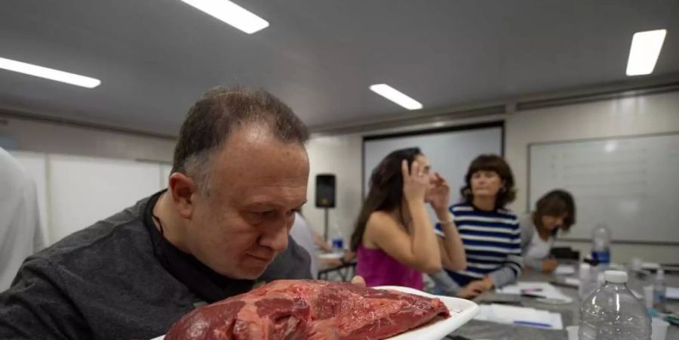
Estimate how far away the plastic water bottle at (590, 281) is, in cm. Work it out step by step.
Opposite edges: (586, 263), (584, 298)
Physical size: about 19.4 cm
Size in the image = sqrt((586 - 584)^2 + (298 - 263)^2) = 35 px
Focal length: about 340 px
Distance from the camera = focal length * physical size / size in the image = 340 * 19.4 / 35 = 188.5 cm
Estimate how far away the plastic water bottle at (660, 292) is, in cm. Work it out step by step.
Opposite edges: (659, 268), (660, 311)
Physical size: about 22.4 cm
Size in the image = sqrt((660 - 659)^2 + (311 - 268)^2) = 43 px
Distance from the camera = focal length * physical size / size in the image = 340 * 22.4 / 43 = 177.1 cm
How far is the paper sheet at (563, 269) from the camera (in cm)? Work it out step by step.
Opposite edges: (554, 270), (575, 270)
Physical size: about 17.5 cm
Size in the image = 575 - 554 = 21 px
Distance from the camera = focal length * physical size / size in the image = 340 * 17.5 / 21 = 283.3 cm
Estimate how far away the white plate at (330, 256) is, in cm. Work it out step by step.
Opposite edges: (318, 256), (342, 255)
Physical size: about 34.6 cm
Size in the image = sqrt((342 - 318)^2 + (256 - 255)^2) = 24 px
Distance from the camera = focal length * physical size / size in the image = 340 * 34.6 / 24 = 490.2 cm
